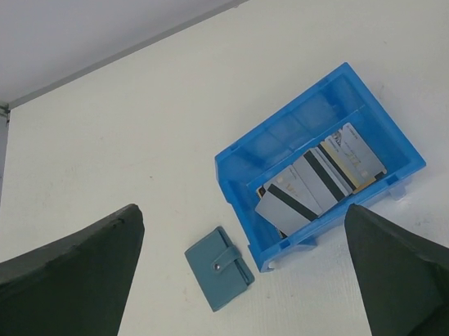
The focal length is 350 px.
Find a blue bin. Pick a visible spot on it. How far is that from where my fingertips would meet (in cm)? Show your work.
Where the fingertips would meet: pixel (244, 210), depth ≈ 14.9 cm
Blue bin: pixel (338, 101), depth ≈ 46.4 cm
Forward = object depth − fingertip depth = 46.4 − 14.9 = 31.5 cm
Right of the fingertips ≈ 12.2 cm
Down from the fingertips ≈ -10.5 cm
Distance = √(forward² + right² + down²) = √(31.5² + 12.2² + (-10.5)²) = 35.4 cm
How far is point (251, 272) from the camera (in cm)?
52.7
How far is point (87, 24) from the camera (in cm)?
69.9
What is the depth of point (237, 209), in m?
0.498
